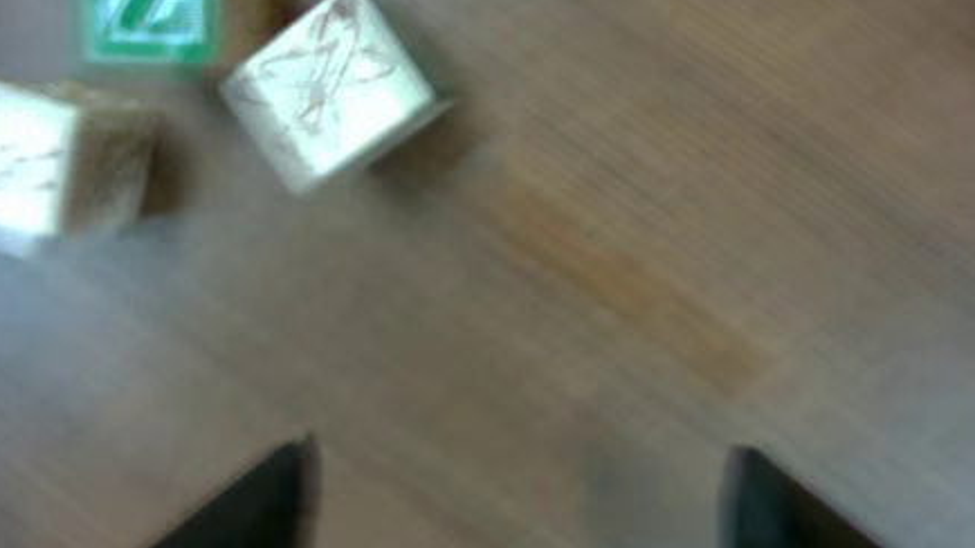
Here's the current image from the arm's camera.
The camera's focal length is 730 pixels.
The cream cube at [329, 93] sits 4 inches from the gripper's fingertips.
